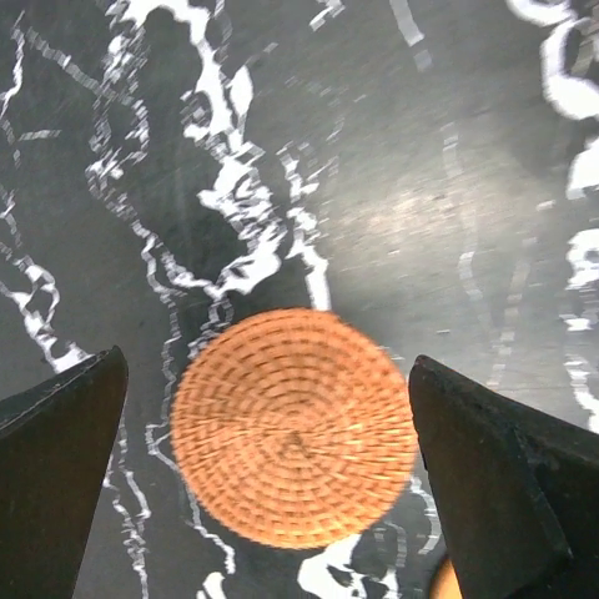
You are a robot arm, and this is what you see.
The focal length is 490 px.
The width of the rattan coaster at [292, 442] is 9.9 centimeters.
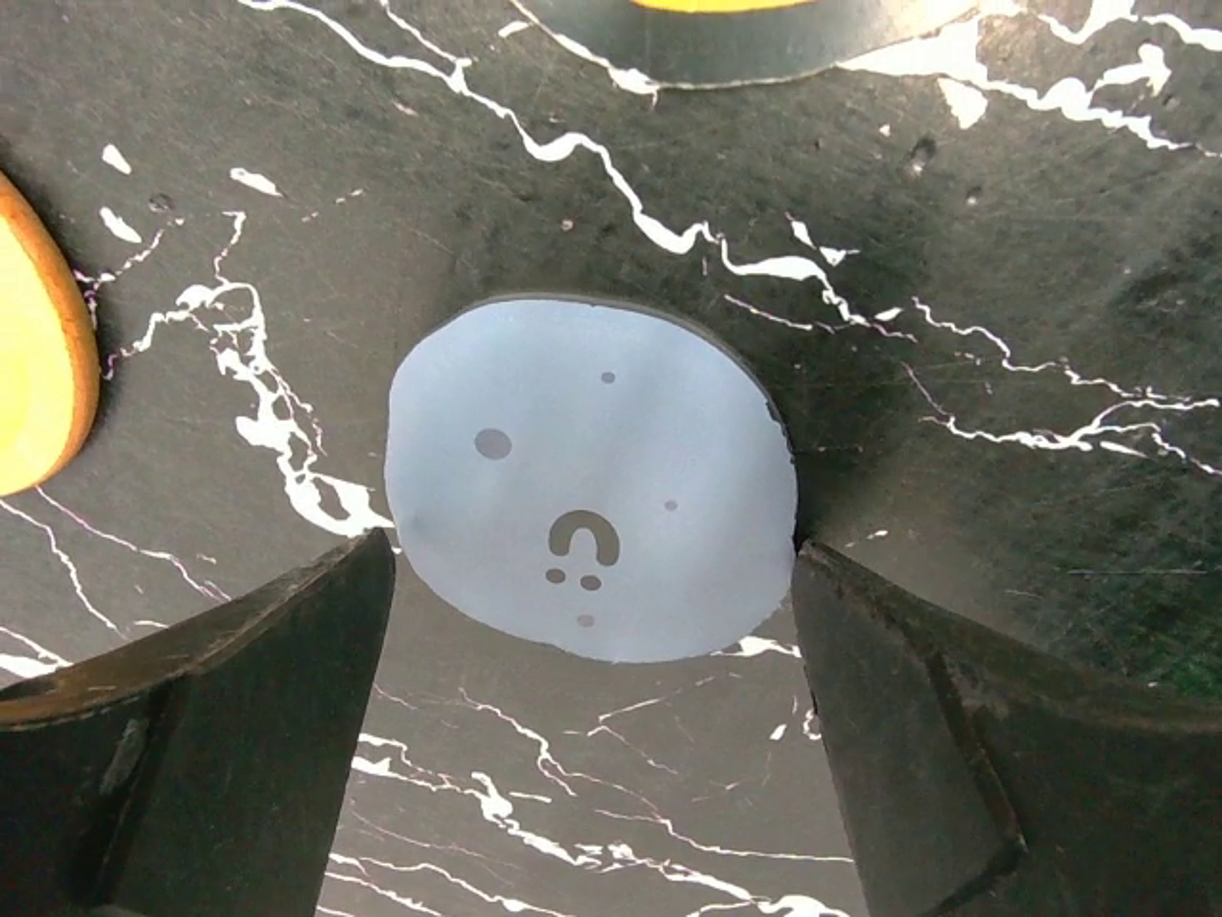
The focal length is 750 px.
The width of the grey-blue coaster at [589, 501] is 7.9 centimeters.
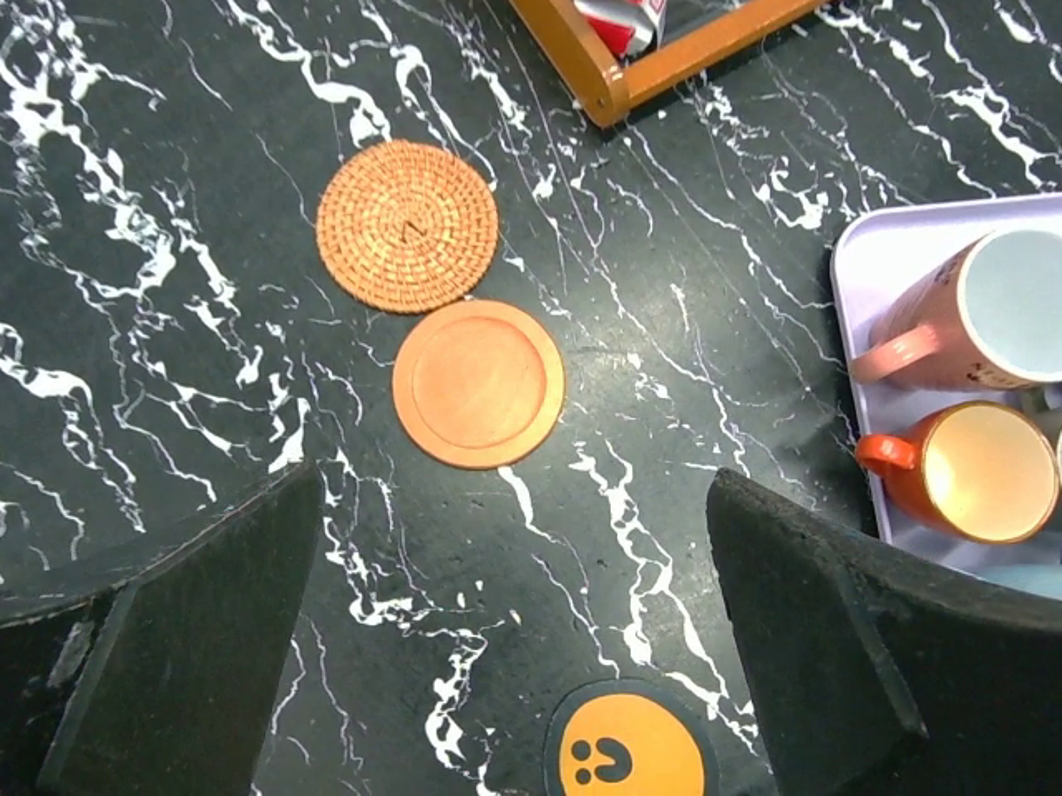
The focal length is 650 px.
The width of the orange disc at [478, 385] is 8.9 centimeters.
